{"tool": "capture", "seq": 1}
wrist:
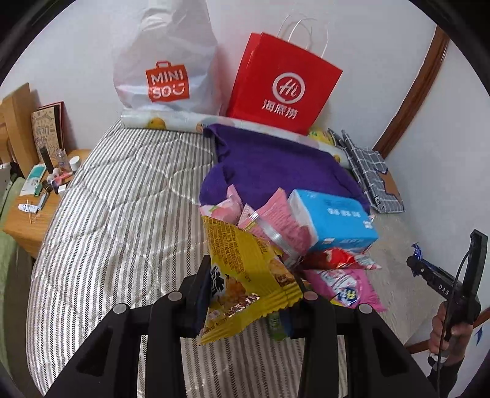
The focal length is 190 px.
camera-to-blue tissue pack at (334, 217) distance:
23.5 centimetres
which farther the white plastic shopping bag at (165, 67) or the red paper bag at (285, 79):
the red paper bag
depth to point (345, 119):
57.0 centimetres
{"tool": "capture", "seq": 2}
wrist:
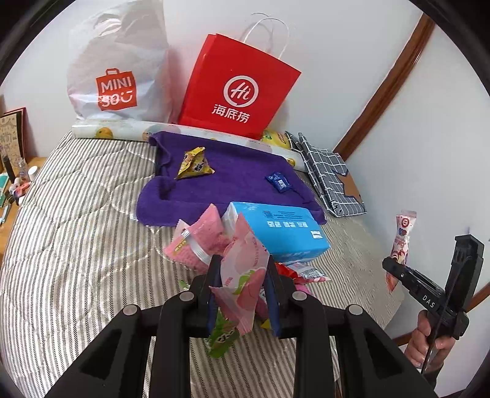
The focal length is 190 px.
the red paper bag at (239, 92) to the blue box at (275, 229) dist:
34.3 centimetres
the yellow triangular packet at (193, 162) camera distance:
30.2 centimetres
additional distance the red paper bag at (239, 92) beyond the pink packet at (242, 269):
27.5 centimetres
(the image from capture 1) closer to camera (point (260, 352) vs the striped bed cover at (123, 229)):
point (260, 352)
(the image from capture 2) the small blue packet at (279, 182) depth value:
42.6 centimetres
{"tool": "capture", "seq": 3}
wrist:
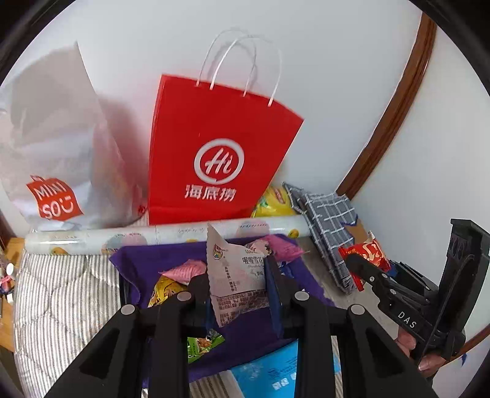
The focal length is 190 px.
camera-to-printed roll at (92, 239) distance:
22.8 centimetres
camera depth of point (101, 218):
24.3 centimetres
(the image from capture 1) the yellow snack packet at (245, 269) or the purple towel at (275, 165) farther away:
the purple towel
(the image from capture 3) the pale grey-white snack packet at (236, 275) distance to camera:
10.2 centimetres
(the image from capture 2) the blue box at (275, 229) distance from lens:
24.4 centimetres
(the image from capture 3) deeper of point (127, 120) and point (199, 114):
point (127, 120)
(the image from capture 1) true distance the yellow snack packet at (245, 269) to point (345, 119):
72.8 centimetres
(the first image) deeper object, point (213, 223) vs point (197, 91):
point (197, 91)
